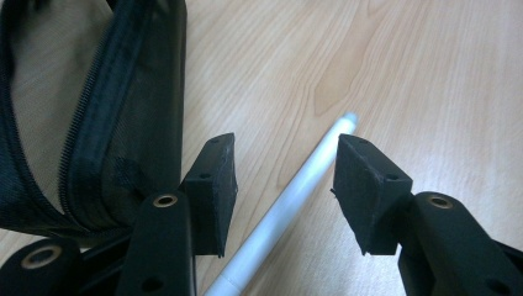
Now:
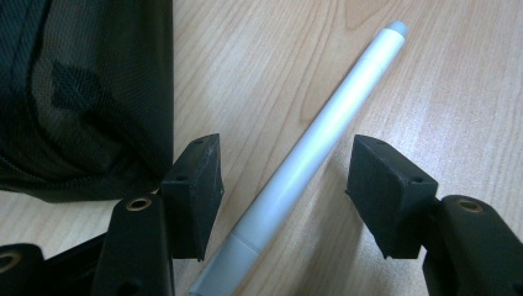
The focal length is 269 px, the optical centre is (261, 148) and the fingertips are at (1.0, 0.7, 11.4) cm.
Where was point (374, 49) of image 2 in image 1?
[333, 133]
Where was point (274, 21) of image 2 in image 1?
[260, 107]
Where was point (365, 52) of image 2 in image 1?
[328, 132]
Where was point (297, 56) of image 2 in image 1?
[277, 134]
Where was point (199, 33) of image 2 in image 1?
[202, 115]
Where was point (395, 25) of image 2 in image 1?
[349, 115]
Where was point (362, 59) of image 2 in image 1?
[326, 137]
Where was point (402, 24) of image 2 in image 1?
[354, 115]
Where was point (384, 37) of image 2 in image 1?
[340, 124]
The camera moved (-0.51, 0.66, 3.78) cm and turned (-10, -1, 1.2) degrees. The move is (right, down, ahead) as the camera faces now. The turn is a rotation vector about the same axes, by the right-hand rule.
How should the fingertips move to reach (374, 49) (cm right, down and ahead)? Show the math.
Match in image 1: (333, 133)
Lens distortion: small
Corrected for the turn = (333, 133) rotated by (10, 1, -1.2) degrees = (339, 83)
Parallax in x = 339 − 374 = -35 px
Pixels from centre = 339 − 261 = 78 px
Depth = (focal length × move right − pixels from centre × move ahead) / parallax = (269 × (-0.51) − 78 × 3.78) / (-35) = (-137.19 − 294.84) / (-35) = -432.03 / (-35) = 12.3 cm
Right of the camera = (x − centre x) × depth / focal length = (374 − 261) × 12.3 / 269 = 5.2 cm
Down from the camera = (y − centre y) × depth / focal length = (49 − 148) × 12.3 / 269 = -4.5 cm
From the fingertips = (right, down, depth) − fingertips = (5.2, -4.5, 12.3) − (1.0, 0.7, 11.4) = (4.2, -5.2, 0.9) cm
Between the fingers? no
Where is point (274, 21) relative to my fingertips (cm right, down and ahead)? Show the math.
Match in image 1: (260, 107)
Lens distortion: small
Corrected for the turn = (260, 107) rotated by (10, 1, -1.2) degrees = (263, 57)
Parallax in y = 57 − 21 = 36 px
Pixels from centre = 57 − 148 = -91 px
Depth = (focal length × move down − pixels from centre × move ahead) / parallax = (269 × 0.66 − (-91) × 3.78) / 36 = (177.54 − (-343.98)) / 36 = 521.52 / 36 = 14.5 cm
Right of the camera = (x − centre x) × depth / focal length = (274 − 261) × 14.5 / 269 = 0.7 cm
Down from the camera = (y − centre y) × depth / focal length = (21 − 148) × 14.5 / 269 = -6.8 cm
From the fingertips = (right, down, depth) − fingertips = (0.7, -6.8, 14.5) − (1.0, 0.7, 11.4) = (-0.3, -7.5, 3.1) cm
Between the fingers? no
